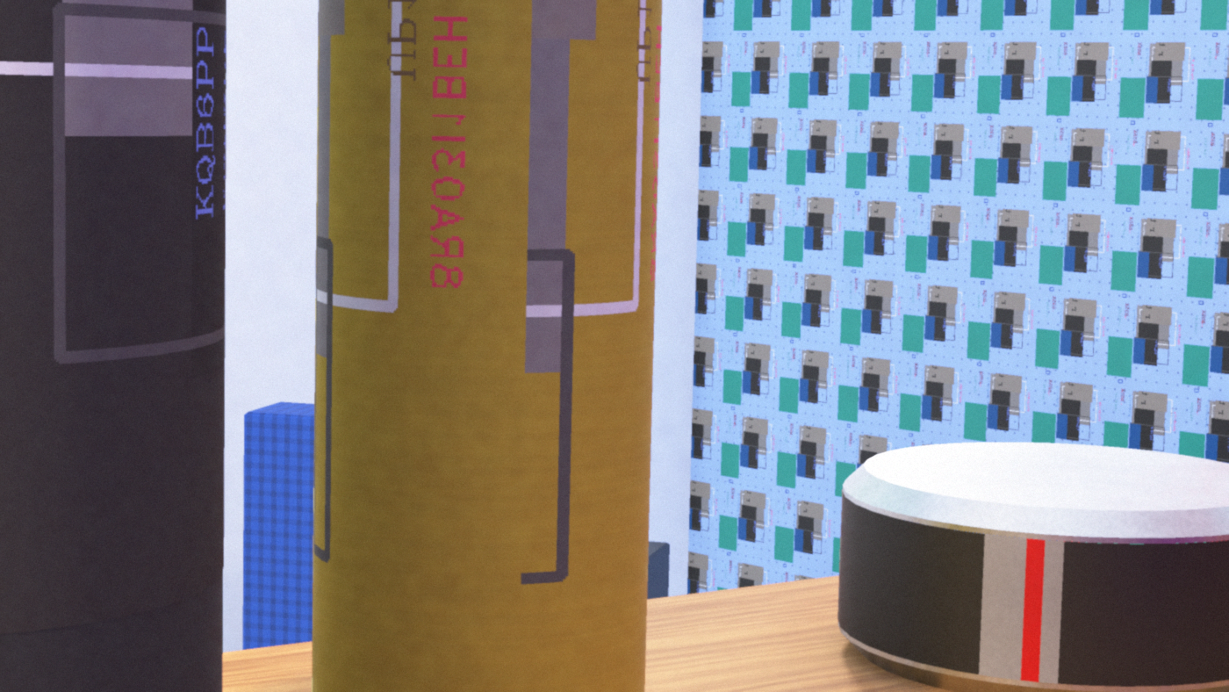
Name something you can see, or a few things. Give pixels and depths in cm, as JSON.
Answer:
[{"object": "can", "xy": [1038, 568], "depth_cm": 39.6}]

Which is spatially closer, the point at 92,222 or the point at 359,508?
the point at 92,222

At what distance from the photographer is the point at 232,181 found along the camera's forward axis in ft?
13.377

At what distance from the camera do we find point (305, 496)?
313.5cm

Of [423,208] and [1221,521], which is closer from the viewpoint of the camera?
[423,208]

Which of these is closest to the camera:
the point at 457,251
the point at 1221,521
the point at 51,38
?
the point at 51,38

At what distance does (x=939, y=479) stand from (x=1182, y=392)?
12.617ft

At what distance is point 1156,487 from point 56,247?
0.228 metres

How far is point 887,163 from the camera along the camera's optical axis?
4.584 m

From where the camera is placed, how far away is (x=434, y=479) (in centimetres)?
33.9

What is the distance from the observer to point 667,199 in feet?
16.018

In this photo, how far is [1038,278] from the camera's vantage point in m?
4.350

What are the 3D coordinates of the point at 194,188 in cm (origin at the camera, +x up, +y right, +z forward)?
(2.0, -5.2, 28.7)

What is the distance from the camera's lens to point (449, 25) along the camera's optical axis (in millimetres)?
331

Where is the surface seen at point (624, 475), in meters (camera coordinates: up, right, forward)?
(-0.020, 0.002, 0.350)

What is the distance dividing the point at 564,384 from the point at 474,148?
1.47 inches

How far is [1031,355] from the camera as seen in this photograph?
437.3 centimetres

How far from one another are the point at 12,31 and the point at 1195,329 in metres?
4.016
